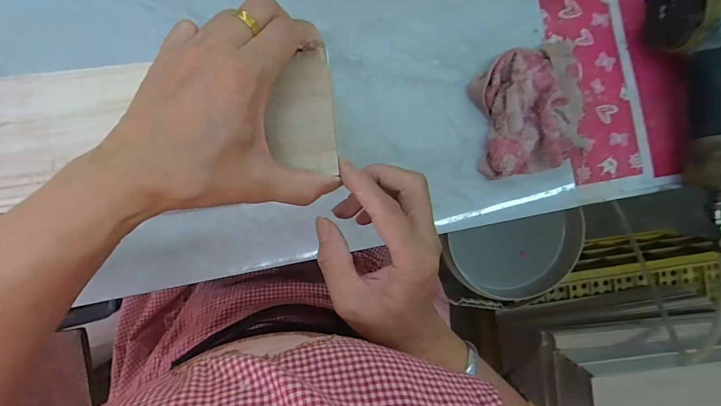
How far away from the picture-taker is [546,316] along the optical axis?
2.313ft

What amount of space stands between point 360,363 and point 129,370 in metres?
0.319

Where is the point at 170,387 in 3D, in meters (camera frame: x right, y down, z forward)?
(-0.101, 0.099, 0.201)

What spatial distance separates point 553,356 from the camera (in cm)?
55.5

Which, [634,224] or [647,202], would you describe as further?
[634,224]

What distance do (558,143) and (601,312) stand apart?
16.75 inches

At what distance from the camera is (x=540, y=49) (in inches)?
14.33

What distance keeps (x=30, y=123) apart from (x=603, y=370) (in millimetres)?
698

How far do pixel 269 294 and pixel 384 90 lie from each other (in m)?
0.236

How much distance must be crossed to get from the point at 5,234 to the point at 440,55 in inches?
13.98

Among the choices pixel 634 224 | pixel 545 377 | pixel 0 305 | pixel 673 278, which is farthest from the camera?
pixel 634 224

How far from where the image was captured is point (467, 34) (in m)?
0.376

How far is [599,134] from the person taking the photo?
38.6 centimetres

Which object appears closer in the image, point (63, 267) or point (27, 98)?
point (63, 267)

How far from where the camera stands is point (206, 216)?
1.212ft

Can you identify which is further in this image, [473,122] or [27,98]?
[473,122]

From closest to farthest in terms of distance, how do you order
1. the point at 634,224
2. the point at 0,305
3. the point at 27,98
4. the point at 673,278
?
the point at 0,305 → the point at 27,98 → the point at 673,278 → the point at 634,224

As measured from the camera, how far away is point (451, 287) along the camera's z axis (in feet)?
2.518

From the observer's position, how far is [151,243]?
37.2cm

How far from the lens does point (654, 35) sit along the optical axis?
361mm

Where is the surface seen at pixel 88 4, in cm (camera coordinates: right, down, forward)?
(-26.7, -19.4, 36.9)

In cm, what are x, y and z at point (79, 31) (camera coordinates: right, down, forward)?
(-27.8, -16.9, 37.3)

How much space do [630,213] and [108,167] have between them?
4.250 feet
